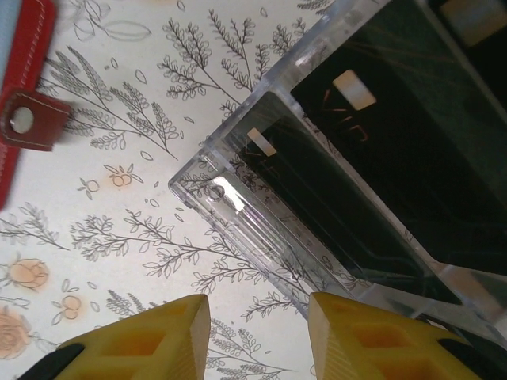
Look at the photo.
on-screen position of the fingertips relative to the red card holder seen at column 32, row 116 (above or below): below
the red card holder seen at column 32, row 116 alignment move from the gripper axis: left 3.4 inches, up 1.9 inches
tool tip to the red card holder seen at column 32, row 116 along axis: 2.0 inches
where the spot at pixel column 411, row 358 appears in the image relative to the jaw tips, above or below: below
